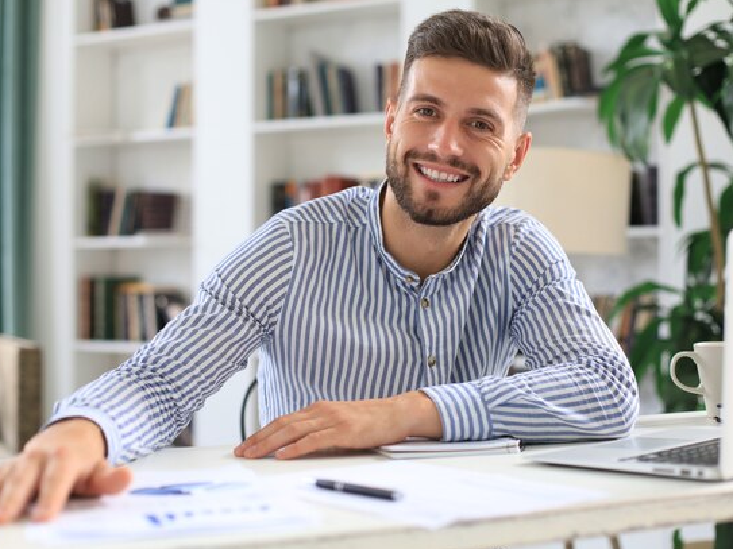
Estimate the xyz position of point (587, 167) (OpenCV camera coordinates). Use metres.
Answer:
(0.62, -0.30, 3.11)

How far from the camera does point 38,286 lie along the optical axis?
5.43 metres

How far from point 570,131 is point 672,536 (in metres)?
1.63

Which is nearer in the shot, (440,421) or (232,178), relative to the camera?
(440,421)

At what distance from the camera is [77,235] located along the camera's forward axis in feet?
17.2

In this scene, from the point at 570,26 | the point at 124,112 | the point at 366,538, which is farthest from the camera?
the point at 124,112

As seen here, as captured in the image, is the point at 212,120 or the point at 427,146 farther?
the point at 212,120

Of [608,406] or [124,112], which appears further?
[124,112]

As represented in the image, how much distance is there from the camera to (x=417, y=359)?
173cm

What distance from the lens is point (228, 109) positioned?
4701 millimetres

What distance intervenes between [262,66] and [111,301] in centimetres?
134

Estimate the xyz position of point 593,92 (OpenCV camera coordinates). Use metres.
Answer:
(0.78, -0.63, 3.87)

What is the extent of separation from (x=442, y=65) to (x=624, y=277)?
253 centimetres

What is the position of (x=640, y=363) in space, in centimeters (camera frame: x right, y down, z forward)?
(74, 24, 301)

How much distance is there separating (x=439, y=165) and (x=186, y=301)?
3523 mm

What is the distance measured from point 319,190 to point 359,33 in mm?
704

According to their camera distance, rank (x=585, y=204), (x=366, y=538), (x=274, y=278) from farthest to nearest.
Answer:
(x=585, y=204) > (x=274, y=278) > (x=366, y=538)

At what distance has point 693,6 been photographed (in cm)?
291

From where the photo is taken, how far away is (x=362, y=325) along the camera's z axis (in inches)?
67.9

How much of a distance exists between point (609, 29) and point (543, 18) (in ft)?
0.85

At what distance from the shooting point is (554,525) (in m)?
0.97

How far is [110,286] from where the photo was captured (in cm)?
519

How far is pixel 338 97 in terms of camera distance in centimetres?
453
